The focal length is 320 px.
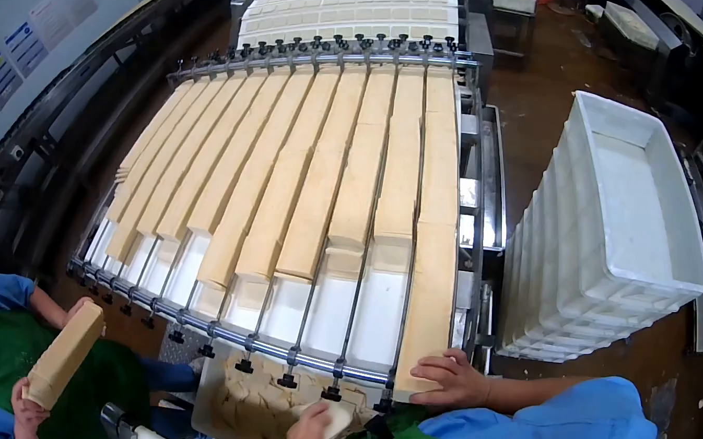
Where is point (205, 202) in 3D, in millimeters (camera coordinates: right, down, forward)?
(-374, -42, 765)

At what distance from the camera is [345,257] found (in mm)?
648

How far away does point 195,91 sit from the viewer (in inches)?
41.54

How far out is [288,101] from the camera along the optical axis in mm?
900

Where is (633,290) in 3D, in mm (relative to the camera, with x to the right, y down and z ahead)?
(671, 178, 527)

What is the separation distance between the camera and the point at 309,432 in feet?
1.300

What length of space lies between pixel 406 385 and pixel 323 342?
0.690ft

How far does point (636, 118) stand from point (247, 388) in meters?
1.732

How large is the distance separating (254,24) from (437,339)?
5.516 feet

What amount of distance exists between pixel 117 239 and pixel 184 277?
29.4 centimetres

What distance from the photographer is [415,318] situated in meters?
0.528

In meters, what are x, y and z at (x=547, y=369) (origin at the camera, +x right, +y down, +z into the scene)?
(1.114, 0.861, 1.426)

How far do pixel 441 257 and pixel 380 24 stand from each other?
3.776 ft

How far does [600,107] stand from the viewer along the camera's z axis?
29.39 inches

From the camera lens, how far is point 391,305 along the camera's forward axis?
1.966 feet

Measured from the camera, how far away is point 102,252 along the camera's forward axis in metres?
0.783

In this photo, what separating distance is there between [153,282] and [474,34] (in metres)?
1.633

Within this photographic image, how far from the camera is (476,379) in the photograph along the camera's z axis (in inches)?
16.83
